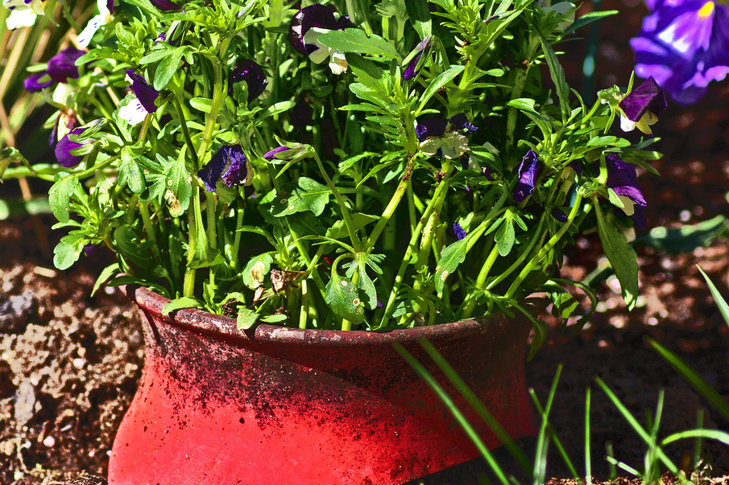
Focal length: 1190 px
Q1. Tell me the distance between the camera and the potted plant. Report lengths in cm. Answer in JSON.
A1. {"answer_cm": 49.3}

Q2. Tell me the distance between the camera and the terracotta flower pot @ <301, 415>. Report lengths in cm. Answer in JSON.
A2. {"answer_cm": 46.7}

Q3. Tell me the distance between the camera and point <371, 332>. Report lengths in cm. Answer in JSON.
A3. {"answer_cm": 45.2}

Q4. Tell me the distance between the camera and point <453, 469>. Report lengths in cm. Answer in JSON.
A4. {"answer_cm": 48.9}

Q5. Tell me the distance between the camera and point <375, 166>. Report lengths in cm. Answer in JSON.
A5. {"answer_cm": 44.7}

